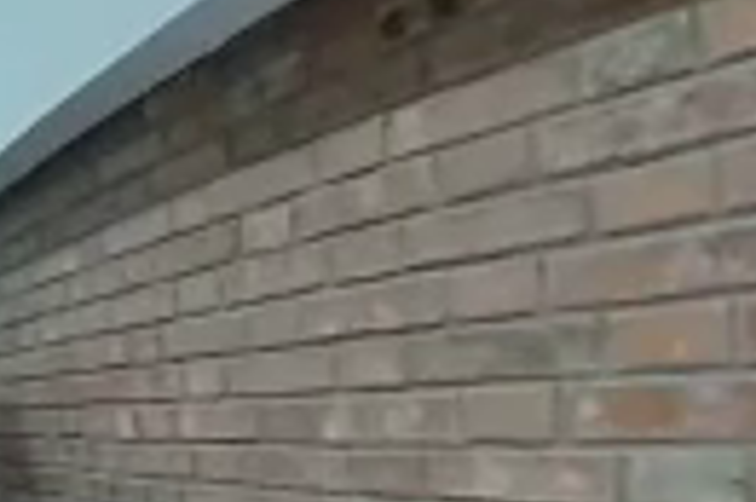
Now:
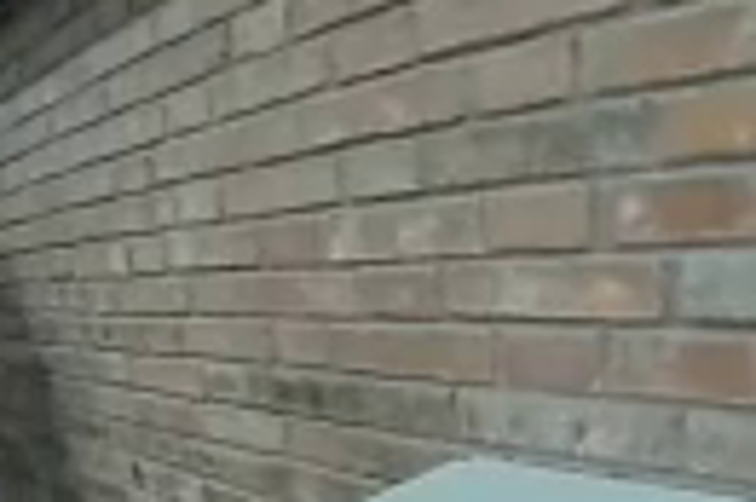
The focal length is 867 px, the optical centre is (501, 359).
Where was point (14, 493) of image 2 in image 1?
out of view
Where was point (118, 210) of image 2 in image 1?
[128, 378]
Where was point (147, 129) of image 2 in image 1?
[158, 308]
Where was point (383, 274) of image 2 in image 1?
[371, 455]
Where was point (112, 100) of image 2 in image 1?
[128, 277]
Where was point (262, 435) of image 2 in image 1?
out of view
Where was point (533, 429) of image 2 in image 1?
out of view
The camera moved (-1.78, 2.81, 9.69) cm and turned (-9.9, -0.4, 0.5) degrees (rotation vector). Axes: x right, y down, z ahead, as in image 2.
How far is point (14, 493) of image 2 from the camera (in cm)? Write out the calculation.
In image 1: out of view, so can't triangulate
Depth ~ 202.9 cm
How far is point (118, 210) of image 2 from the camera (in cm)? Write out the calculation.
In image 1: (128, 378)
Lens distortion: too large to triangulate
Depth ~ 123.5 cm
